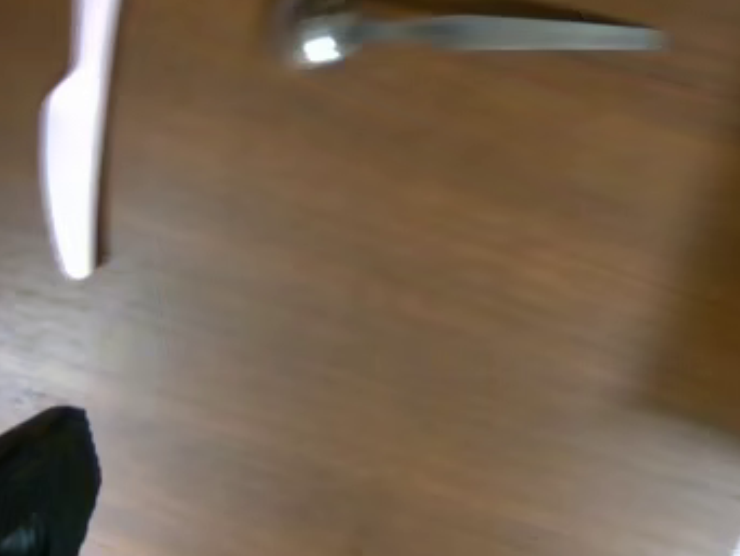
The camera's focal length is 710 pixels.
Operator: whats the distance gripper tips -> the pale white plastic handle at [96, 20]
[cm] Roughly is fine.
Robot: approx 23 centimetres
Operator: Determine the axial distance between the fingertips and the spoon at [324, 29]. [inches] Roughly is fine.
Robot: 7 inches more.
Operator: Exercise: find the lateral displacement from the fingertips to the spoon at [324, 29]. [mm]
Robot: From here, 39 millimetres to the left.
